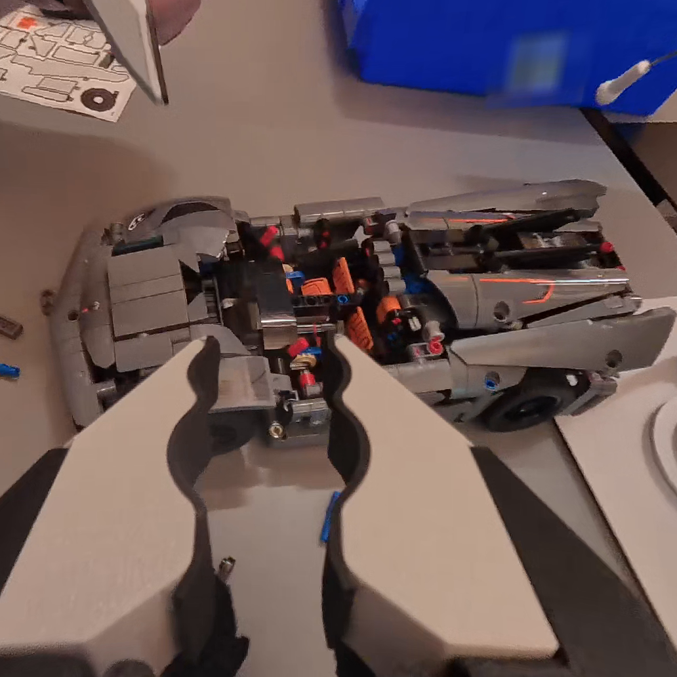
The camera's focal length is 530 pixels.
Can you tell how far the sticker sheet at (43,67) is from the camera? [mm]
382 millimeters
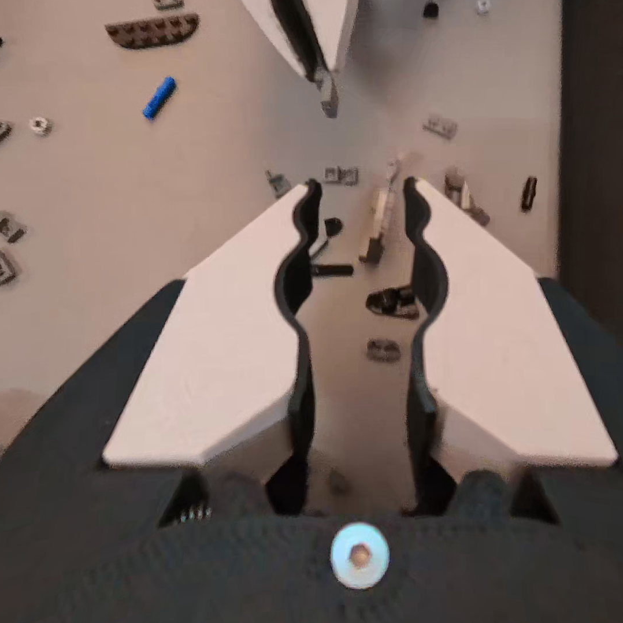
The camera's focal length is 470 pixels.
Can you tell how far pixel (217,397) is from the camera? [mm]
76 millimeters
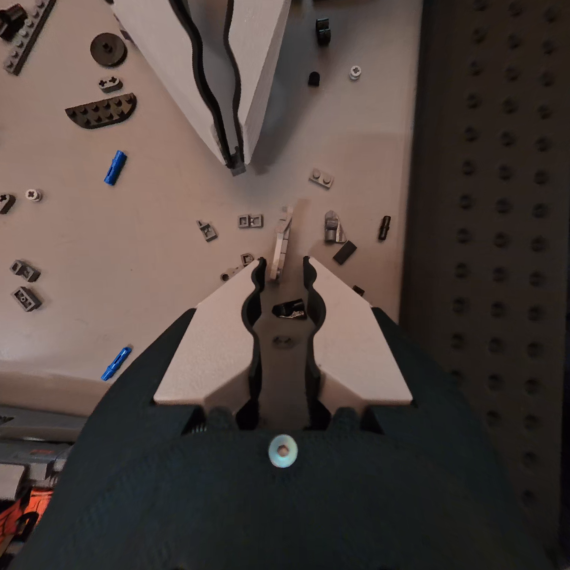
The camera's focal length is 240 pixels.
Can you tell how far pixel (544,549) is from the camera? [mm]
139 millimeters
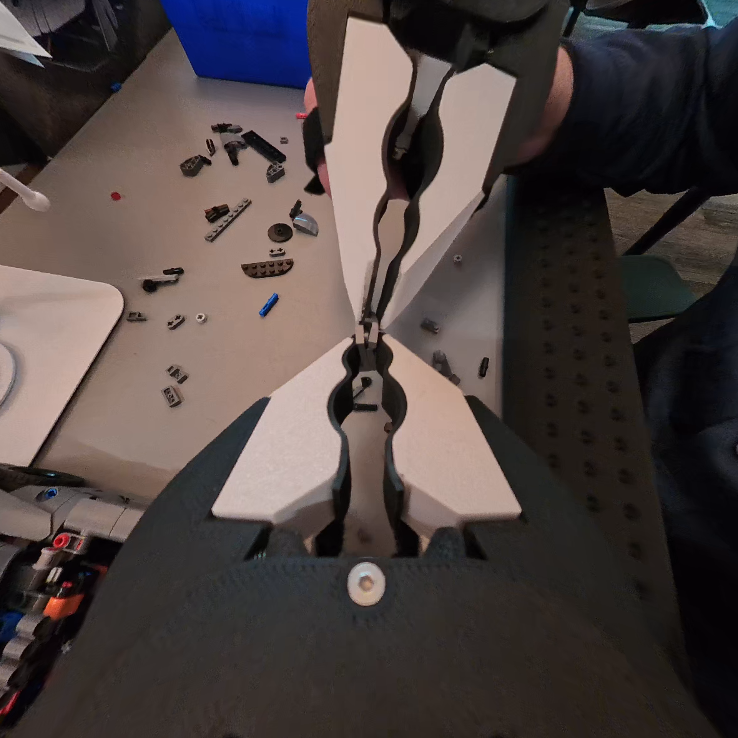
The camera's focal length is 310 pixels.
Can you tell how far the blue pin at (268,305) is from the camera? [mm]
268 millimeters
